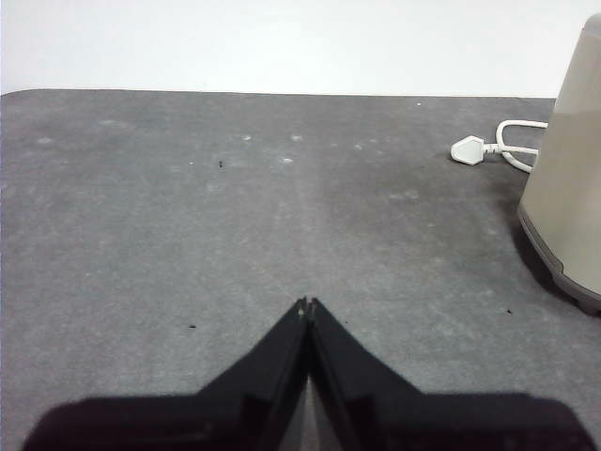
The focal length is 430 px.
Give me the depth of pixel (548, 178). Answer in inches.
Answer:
about 13.1 in
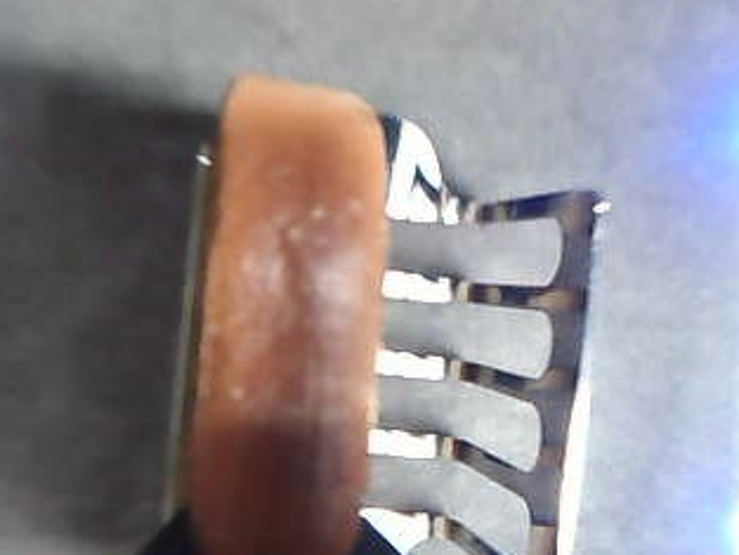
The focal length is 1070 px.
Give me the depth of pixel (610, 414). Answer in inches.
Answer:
about 10.7 in
